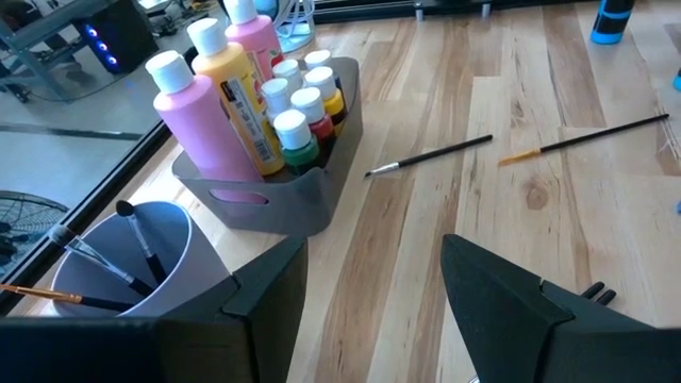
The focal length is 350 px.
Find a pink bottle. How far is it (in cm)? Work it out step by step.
Position in the image: (187, 105)
Edge pixels: (175, 136), (223, 110)
Size in pixels = √((223 − 175)² + (136 − 110)²) = 55 px
Physical size ≈ 4.4 cm
Depth = focal length × physical size / size in pixels = 350 × 4.4 / 55 = 28.0 cm
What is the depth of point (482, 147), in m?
0.360
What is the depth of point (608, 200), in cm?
28.7
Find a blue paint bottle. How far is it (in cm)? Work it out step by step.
Position in the image: (603, 30)
Edge pixels: (597, 16), (626, 25)
Size in pixels = √((626 − 597)² + (25 − 16)²) = 30 px
Physical size ≈ 3.5 cm
Depth = focal length × physical size / size in pixels = 350 × 3.5 / 30 = 40.8 cm
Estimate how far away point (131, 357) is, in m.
0.035
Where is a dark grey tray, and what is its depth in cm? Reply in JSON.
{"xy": [296, 212], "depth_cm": 29.8}
